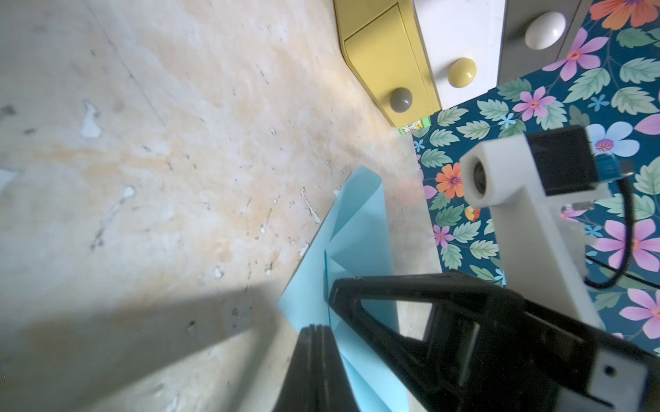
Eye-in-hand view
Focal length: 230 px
How far is it from the fingertips to the paper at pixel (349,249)?

About 5.9 centimetres.

